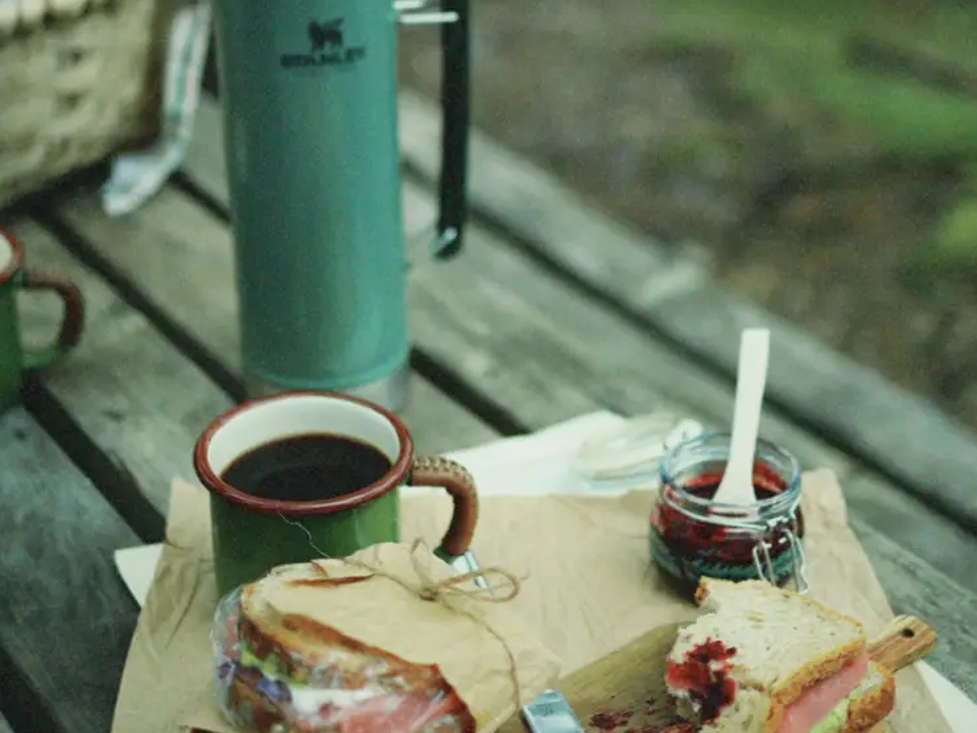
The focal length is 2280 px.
[request] Between the green enamel mug at [314, 481] and the teal stanley thermos at [324, 108], how far is it, in m? A rough figure will do. Answer in JSON.
[reply] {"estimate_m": 0.22}
[request] Need to know how long the green enamel mug at [314, 481] is before moving on. (in m) A rough figure will do. Answer in JSON.
[reply] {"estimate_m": 0.13}
[request] Give the depth of the teal stanley thermos at [324, 108] relative to the camera. (in m) A rough figure will do. Answer in JSON.
[reply] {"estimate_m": 1.24}
